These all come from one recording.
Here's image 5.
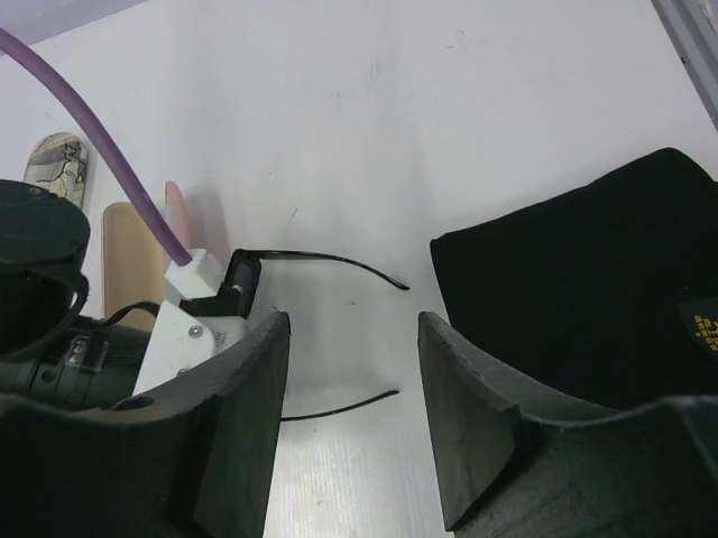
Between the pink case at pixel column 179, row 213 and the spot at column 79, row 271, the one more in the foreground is the spot at column 79, row 271.
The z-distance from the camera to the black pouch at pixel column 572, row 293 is 319 millimeters.
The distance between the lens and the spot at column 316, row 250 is 408 millimeters.
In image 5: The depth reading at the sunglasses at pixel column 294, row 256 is 412 millimeters.
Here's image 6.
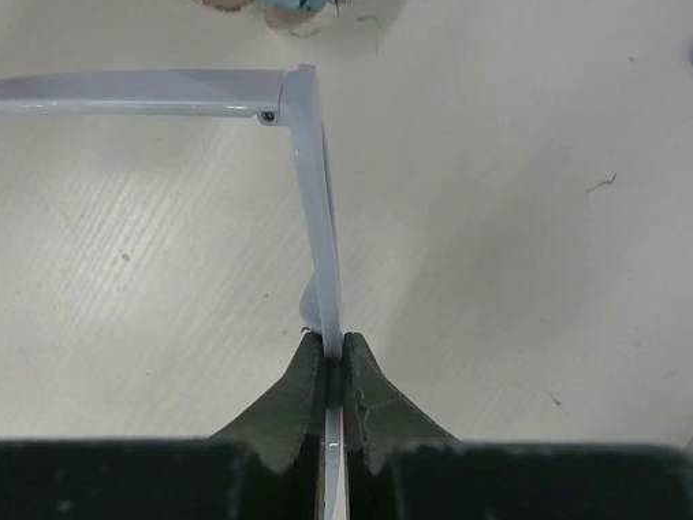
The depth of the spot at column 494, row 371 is 269 millimeters.
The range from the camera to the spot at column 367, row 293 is 262 millimeters.
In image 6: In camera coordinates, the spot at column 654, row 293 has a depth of 267 millimeters.
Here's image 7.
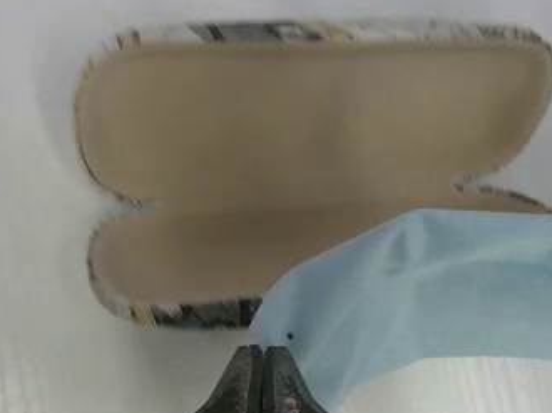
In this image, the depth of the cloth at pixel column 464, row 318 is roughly 171 millimeters.
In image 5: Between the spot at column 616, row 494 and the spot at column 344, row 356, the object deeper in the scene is the spot at column 344, row 356.
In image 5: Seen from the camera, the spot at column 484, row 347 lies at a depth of 329 millimeters.
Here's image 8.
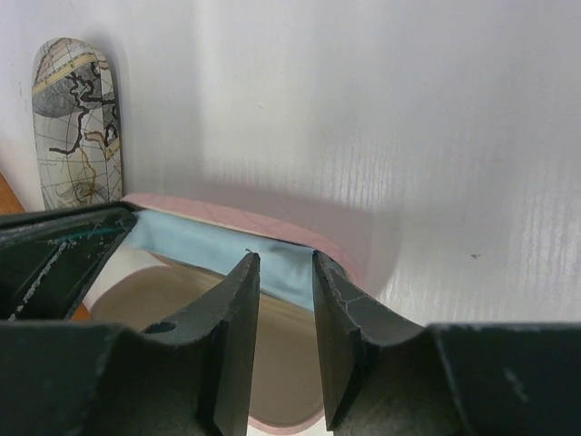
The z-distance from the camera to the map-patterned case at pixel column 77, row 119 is 233 millimeters.
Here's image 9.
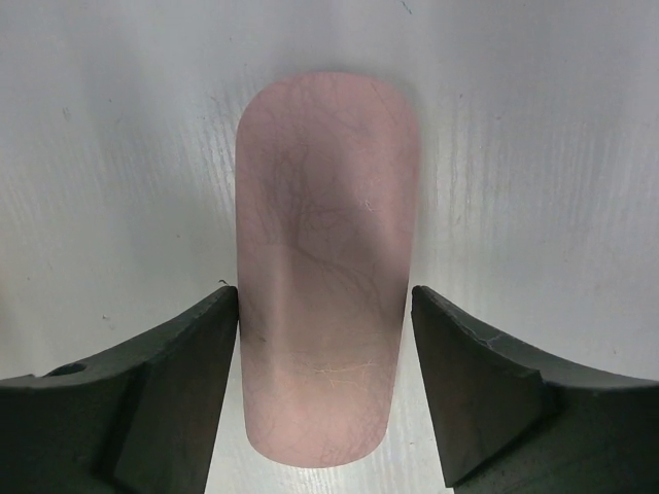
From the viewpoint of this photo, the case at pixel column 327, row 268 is 127 millimeters away.
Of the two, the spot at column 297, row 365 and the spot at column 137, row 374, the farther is the spot at column 297, row 365.
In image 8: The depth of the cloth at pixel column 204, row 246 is 189 millimeters.
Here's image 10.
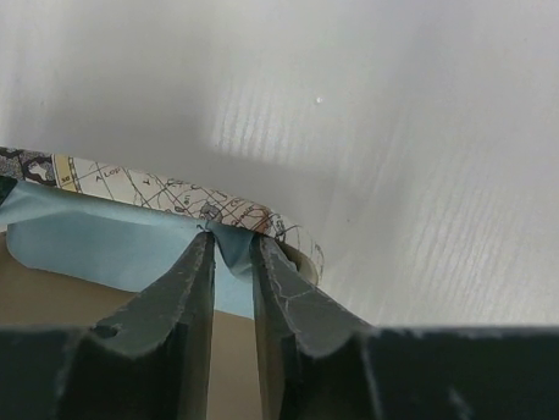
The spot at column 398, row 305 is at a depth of 187 millimeters.
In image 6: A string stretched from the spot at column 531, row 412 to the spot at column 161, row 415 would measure 189 millimeters.
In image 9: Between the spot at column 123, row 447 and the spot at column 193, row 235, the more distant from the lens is the spot at column 193, row 235.
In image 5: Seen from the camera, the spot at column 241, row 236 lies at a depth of 435 millimeters.
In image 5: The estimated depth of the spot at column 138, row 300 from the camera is 415 millimeters.
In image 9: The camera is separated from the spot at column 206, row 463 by 111 millimeters.
